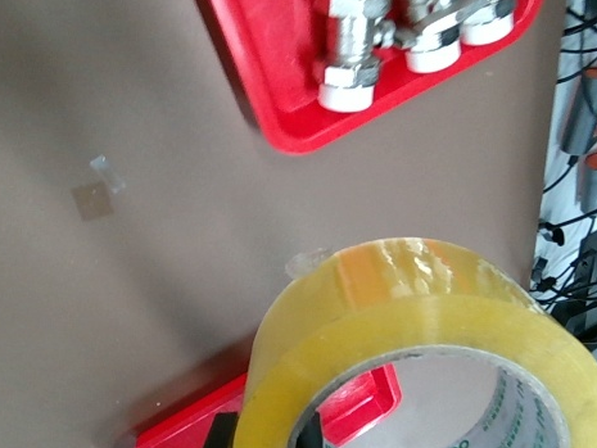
What's the z-distance of point (230, 430) from the camera? Reply in plain English.

Relative to the camera, point (230, 430) sits at a depth of 0.145 m.

From this vantage point, how far off is point (211, 280)? Reply in plain English.

From the lens, point (211, 280) is about 0.473 m away.

Would point (534, 442) be more than 0.09 m from the camera in this shot?

yes

